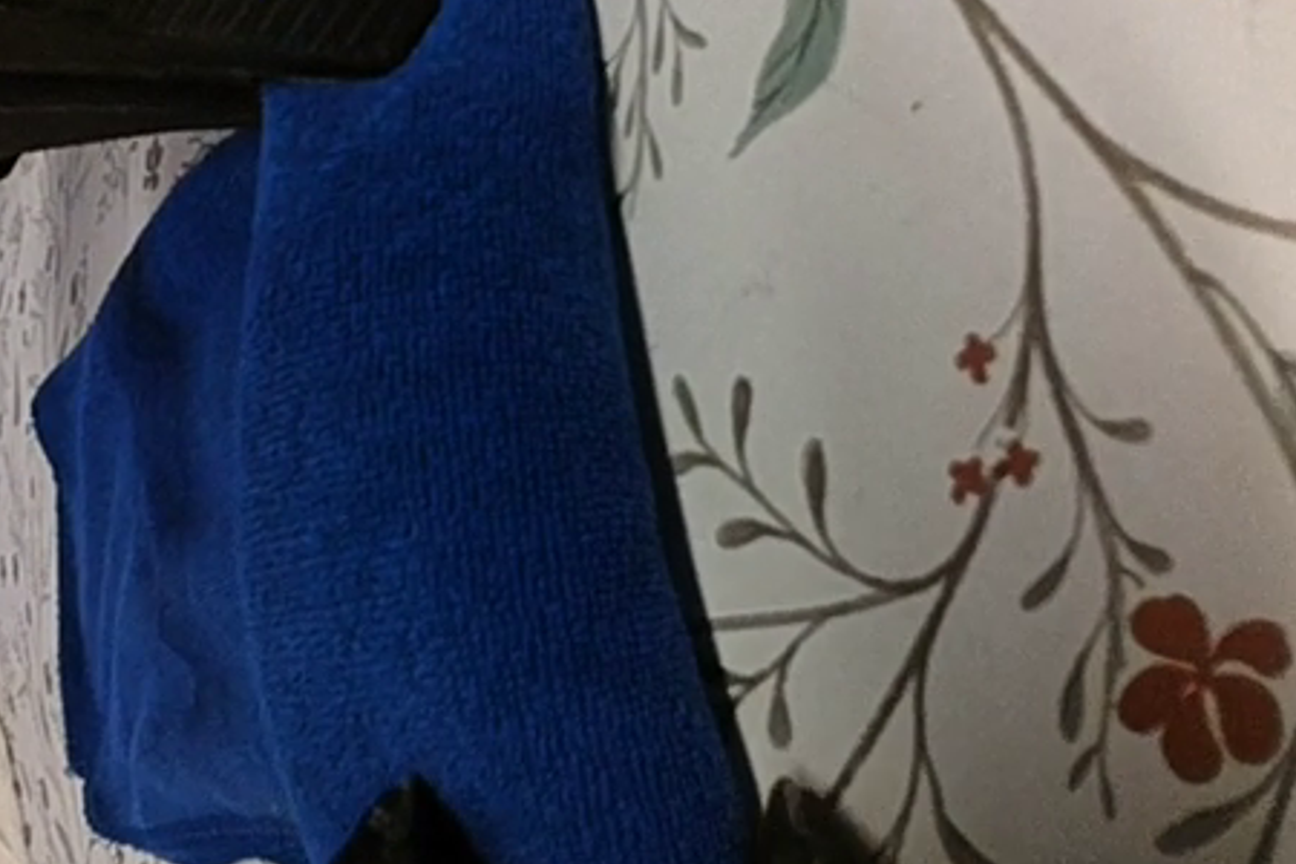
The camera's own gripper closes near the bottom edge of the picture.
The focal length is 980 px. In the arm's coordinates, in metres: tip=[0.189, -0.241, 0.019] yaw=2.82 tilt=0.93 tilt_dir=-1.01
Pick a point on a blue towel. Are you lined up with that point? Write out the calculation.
Blue towel: at (364, 563)
Where the gripper would land, going straight down: (601, 832)
Error right in the picture ≈ -0.018 m
Error up in the picture ≈ 0.029 m
Picture right, in the arm's axes = (cos(yaw), sin(yaw)) = (cos(2.82), sin(2.82)) = (-0.949, 0.316)
Picture up, in the arm's axes = (-sin(yaw), cos(yaw)) = (-0.316, -0.949)
Move = error right × picture right + error up × picture up = -0.018 × (-0.949, 0.316) + 0.029 × (-0.316, -0.949) = (0.008, -0.033) m
New position = tip + move = (0.189, -0.241) + (0.008, -0.033) = (0.197, -0.274) m
Length of the move = √(0.008² + (-0.033)²) = 0.034 m
Lined up (within 0.02 m)? 0.034 ≥ 0.02, so no
